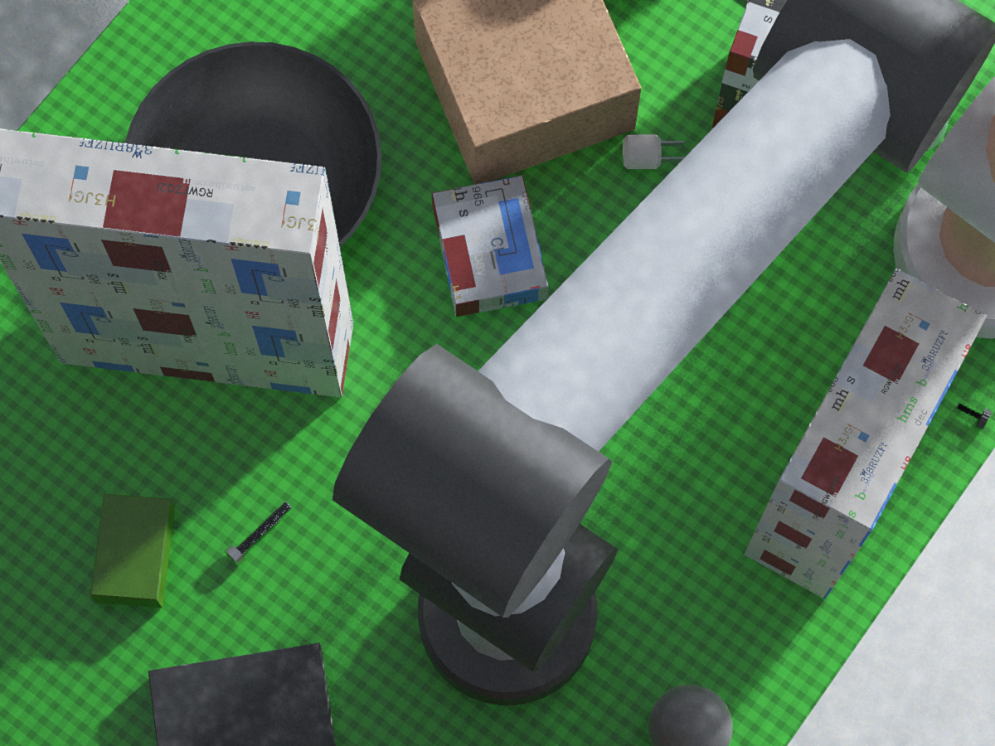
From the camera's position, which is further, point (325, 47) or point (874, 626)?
point (874, 626)

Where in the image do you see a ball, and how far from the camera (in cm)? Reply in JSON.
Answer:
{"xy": [690, 719], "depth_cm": 152.2}

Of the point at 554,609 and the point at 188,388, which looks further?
the point at 188,388

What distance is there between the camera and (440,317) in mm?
1665

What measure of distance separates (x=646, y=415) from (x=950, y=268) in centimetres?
24.0

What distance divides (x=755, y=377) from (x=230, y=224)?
45.5 cm

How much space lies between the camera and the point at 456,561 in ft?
3.575

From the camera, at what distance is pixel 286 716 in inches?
61.34

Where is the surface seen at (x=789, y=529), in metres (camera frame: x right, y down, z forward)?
(0.189, 0.101, 1.497)

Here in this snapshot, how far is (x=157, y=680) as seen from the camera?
156.5 centimetres

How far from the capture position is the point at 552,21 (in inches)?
65.02

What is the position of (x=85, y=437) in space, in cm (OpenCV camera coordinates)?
(-29.2, 4.6, 163.8)

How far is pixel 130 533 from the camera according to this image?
159.1 centimetres

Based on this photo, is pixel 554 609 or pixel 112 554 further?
pixel 112 554

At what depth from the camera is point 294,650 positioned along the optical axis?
1.571 meters

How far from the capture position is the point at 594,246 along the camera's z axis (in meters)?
1.681

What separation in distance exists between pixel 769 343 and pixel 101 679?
20.73 inches

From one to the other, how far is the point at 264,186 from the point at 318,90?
0.327 metres
